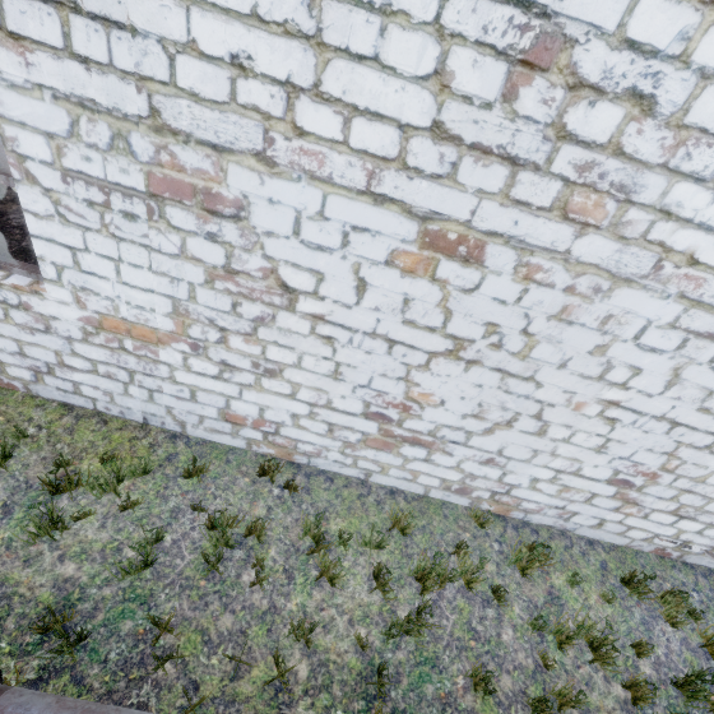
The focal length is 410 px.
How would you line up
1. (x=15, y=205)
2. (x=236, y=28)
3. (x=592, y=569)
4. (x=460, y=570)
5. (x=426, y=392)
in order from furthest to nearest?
(x=15, y=205)
(x=592, y=569)
(x=460, y=570)
(x=426, y=392)
(x=236, y=28)

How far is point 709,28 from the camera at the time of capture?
2.36 metres

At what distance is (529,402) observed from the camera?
4.30m

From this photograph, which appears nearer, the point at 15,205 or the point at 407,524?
the point at 407,524

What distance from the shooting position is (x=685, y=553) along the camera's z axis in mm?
5792

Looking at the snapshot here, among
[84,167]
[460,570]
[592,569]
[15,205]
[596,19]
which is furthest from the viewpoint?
[15,205]

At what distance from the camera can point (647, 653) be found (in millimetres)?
4608

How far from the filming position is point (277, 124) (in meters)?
2.95

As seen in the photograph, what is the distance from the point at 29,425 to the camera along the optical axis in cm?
496

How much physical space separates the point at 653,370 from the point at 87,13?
5224 mm

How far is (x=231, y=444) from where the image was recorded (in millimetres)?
5423

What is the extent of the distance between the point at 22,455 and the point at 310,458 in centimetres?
330

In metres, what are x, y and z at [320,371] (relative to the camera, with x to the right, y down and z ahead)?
(-0.39, 0.17, 4.40)

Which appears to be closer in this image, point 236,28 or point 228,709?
point 236,28

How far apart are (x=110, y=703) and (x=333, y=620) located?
6.63ft

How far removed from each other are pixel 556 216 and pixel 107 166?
11.5ft

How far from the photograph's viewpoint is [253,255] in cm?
362

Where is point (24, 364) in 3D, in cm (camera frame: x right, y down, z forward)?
(-395, 10, 490)

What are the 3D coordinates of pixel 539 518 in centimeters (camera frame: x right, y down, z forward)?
(259, 229, 566)

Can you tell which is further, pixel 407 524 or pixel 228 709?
pixel 407 524

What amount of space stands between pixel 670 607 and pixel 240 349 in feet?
20.7

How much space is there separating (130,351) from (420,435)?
3.43 metres

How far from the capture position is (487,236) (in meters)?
3.26
